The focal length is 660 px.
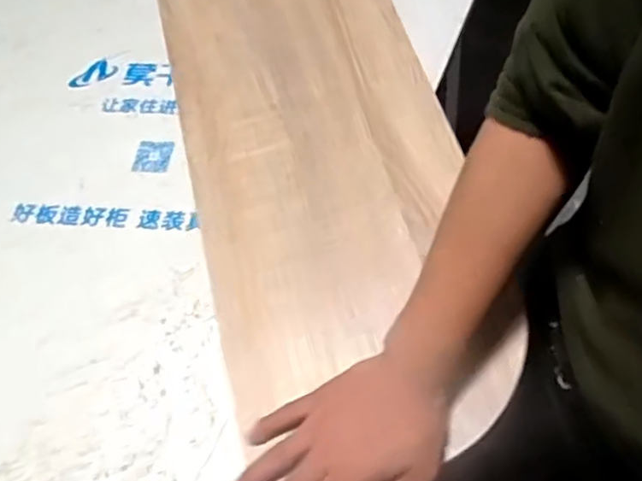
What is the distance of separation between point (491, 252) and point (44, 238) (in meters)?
0.410

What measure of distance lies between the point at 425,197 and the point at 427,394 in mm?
183

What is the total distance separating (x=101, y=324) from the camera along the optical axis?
563mm

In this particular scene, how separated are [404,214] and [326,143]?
0.104 metres

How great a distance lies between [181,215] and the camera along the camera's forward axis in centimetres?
60.0

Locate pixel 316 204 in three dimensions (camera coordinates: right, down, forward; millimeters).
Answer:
(-3, -32, 567)

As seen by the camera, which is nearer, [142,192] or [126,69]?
[142,192]

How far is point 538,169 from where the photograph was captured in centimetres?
37.3

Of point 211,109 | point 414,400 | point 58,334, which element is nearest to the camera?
point 414,400

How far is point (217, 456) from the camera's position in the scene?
506 millimetres

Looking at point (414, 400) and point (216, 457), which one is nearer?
point (414, 400)

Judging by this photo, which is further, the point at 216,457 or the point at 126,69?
the point at 126,69

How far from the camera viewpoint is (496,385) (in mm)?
478

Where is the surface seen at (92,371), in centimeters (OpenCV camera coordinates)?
(-17.7, 10.0, 54.7)

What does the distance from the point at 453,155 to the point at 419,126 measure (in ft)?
0.147

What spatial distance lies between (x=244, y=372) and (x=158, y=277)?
0.377 ft

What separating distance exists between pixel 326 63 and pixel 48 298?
1.072 feet

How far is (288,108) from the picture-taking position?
24.53 inches

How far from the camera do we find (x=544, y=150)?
1.208ft

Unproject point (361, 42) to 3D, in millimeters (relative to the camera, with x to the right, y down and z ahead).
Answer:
(41, -200, 646)

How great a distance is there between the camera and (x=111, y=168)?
63.5 cm

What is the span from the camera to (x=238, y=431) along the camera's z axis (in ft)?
1.672

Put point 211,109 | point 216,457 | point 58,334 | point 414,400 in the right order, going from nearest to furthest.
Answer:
point 414,400 < point 216,457 < point 58,334 < point 211,109
